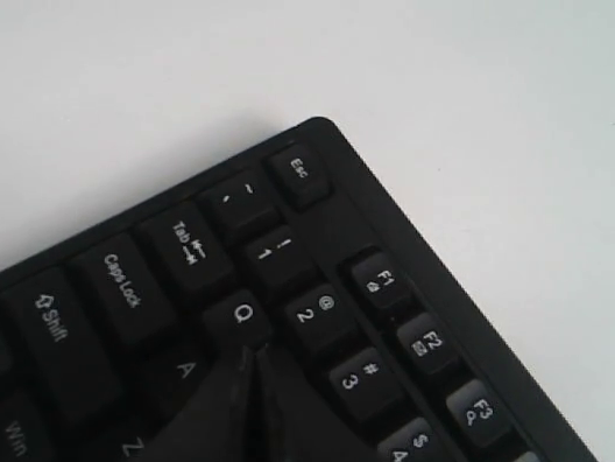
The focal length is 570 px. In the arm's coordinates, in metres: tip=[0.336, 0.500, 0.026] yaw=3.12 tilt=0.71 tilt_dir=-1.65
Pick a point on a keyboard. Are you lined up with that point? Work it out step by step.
Keyboard: at (106, 292)
Going straight down, the gripper lands at: (242, 428)
Offset right in the picture ≈ -0.036 m
Offset up in the picture ≈ 0.030 m
Picture right, in the arm's axes = (cos(yaw), sin(yaw)) = (cos(3.12), sin(3.12)) = (-1.000, 0.022)
Picture up, in the arm's axes = (-sin(yaw), cos(yaw)) = (-0.022, -1.000)
Move = offset right × picture right + offset up × picture up = -0.036 × (-1.000, 0.022) + 0.030 × (-0.022, -1.000) = (0.035, -0.031) m
Goal = tip + move = (0.336, 0.500) + (0.035, -0.031) = (0.371, 0.469) m
Distance to move = √(0.035² + (-0.031)²) = 0.047 m
Lined up (within 0.02 m)? 0.047 ≥ 0.02, so no
